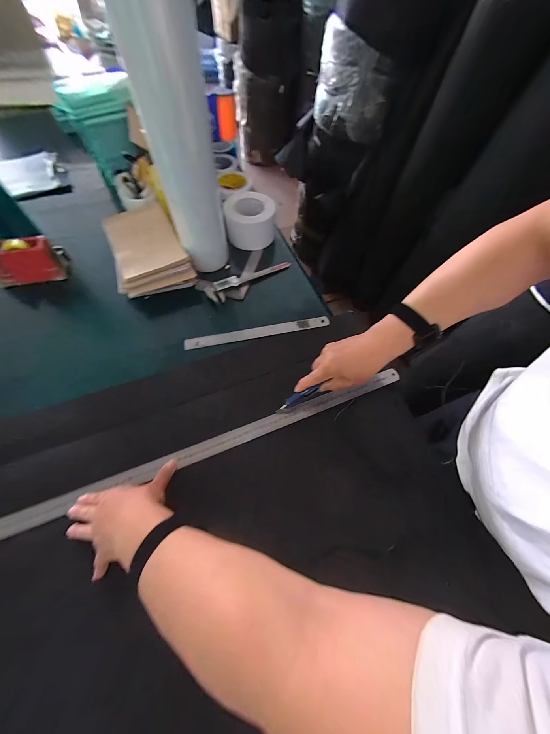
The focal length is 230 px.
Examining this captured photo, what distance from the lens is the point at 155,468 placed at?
39.9 cm

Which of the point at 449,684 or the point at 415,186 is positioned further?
the point at 415,186

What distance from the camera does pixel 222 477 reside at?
38.6 centimetres

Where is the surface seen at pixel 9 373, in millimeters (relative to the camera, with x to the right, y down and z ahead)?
(-639, 15, 562)

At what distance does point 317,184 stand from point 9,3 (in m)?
1.385

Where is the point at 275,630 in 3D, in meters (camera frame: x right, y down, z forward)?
(0.000, 0.173, 0.153)

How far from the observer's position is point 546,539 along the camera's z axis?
16.6 centimetres

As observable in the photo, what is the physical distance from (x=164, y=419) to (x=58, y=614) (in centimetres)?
31.9

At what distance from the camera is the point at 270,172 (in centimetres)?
224.1

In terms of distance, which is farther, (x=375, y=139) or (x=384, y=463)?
(x=375, y=139)

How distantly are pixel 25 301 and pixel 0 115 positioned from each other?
108.4cm

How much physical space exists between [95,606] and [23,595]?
114 mm

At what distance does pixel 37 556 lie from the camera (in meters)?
0.434

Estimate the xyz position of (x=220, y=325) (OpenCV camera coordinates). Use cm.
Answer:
(-13.4, -10.2, 57.5)

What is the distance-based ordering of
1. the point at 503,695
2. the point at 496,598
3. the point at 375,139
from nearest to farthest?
1. the point at 503,695
2. the point at 496,598
3. the point at 375,139

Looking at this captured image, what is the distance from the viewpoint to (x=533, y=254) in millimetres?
257

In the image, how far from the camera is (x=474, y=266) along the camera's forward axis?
284 millimetres

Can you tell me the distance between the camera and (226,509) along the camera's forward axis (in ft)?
1.151

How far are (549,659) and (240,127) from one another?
300.5 cm

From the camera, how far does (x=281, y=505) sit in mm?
361

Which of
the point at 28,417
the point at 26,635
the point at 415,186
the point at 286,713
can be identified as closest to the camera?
the point at 286,713

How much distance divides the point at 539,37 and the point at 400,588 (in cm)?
131.3

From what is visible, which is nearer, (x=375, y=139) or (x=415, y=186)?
(x=375, y=139)
